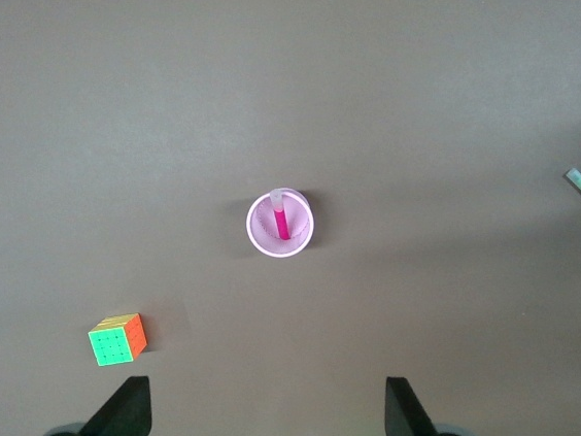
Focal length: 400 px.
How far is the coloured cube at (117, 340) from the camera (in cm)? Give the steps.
Actual span ≈ 7.6 cm
Opposite edges: (112, 317), (123, 361)
Span in the image = √((123 − 112)² + (361 − 317)²) = 45 px
Depth = focal length × actual span / span in the image = 400 × 7.6 / 45 = 67.6 cm
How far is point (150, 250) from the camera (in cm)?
65.5
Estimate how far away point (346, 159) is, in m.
0.609
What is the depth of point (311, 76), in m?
0.585
